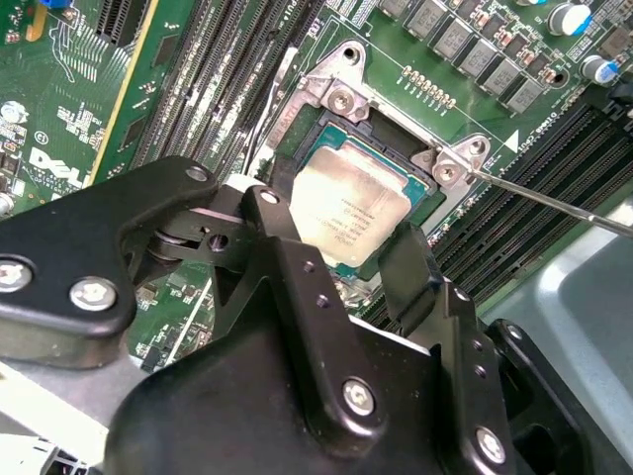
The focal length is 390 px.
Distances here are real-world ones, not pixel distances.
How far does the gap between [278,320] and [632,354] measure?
0.124m

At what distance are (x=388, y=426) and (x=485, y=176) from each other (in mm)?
96

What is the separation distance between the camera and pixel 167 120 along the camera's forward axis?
139mm

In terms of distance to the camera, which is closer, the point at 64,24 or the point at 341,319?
the point at 341,319

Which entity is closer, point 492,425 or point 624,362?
point 492,425

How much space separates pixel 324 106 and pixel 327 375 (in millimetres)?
97

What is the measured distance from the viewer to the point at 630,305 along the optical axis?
5.34 inches

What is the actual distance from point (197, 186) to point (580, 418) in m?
0.107

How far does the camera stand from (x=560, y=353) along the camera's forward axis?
0.147m

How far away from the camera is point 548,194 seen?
15.0 centimetres

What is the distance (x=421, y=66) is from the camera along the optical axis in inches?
5.05

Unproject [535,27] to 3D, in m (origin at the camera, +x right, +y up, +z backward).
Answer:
(0.069, 0.065, -0.120)

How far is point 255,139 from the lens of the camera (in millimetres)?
143

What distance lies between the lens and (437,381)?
0.275ft

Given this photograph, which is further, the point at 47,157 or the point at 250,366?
the point at 47,157

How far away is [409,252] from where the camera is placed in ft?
0.461

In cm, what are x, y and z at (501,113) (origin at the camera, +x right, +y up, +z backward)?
(6.5, 4.2, -13.5)

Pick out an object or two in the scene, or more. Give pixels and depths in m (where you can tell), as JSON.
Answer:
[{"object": "socket", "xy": [381, 130], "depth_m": 0.140}, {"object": "wire retention lever", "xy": [554, 205]}]
